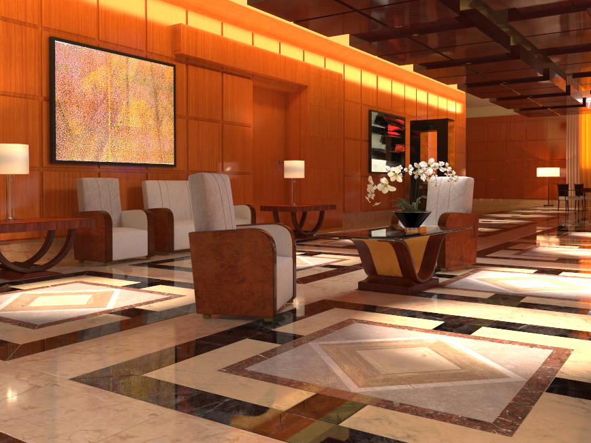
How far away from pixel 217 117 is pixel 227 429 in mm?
7548

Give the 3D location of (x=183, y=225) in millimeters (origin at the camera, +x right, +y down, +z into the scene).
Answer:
(-1430, 51, 7680)

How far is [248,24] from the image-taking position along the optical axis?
32.6 ft

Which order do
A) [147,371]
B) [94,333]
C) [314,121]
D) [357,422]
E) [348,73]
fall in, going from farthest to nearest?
[348,73] > [314,121] > [94,333] > [147,371] > [357,422]

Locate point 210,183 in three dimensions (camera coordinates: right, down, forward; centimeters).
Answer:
(-57, -26, 405)

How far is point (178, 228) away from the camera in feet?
24.9

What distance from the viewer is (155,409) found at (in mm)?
2395

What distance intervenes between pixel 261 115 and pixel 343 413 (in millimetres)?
8977

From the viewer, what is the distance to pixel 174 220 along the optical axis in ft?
26.5

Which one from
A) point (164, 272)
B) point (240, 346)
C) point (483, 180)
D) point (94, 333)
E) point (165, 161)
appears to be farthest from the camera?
point (483, 180)

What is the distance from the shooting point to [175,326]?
378 cm

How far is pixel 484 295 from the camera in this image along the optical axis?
4839mm

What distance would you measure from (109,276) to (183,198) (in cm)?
262

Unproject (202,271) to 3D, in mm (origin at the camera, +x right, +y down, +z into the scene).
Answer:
(-603, 326, 3914)

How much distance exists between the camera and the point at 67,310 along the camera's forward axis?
4.23 meters

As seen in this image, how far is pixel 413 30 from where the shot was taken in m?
9.69

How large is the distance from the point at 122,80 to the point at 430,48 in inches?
224

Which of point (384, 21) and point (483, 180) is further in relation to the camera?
point (483, 180)

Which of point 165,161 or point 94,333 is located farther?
point 165,161

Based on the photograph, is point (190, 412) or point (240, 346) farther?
point (240, 346)

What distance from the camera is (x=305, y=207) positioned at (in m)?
9.57

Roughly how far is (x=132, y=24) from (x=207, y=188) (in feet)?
15.6

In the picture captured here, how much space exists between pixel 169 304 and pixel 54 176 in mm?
3298
